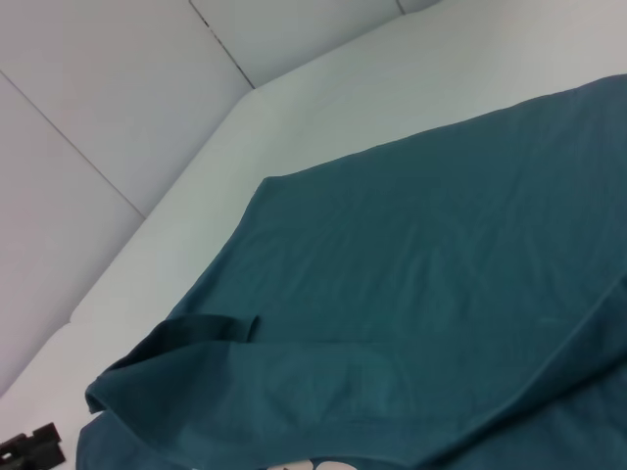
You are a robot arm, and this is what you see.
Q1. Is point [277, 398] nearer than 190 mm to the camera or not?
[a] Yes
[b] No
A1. b

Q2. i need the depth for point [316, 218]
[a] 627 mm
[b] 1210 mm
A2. a

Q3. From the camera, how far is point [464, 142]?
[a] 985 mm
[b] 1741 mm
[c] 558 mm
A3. c

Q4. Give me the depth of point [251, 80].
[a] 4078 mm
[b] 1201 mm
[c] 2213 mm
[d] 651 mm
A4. b

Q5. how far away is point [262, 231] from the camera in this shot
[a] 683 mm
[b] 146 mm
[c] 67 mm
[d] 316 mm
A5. a

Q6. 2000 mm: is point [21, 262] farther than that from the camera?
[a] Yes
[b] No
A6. b

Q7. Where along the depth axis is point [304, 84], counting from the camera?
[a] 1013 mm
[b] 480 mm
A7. a

